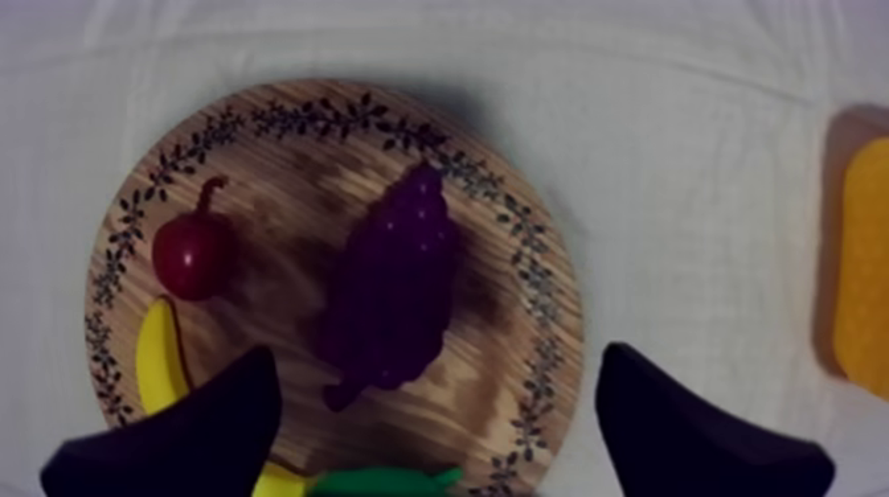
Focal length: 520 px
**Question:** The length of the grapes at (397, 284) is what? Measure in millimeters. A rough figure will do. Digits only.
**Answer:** 127

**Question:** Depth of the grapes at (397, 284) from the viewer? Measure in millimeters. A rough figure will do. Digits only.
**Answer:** 239

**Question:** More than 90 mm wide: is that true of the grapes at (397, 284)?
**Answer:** no

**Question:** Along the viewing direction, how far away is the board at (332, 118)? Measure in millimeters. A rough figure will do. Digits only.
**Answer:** 266

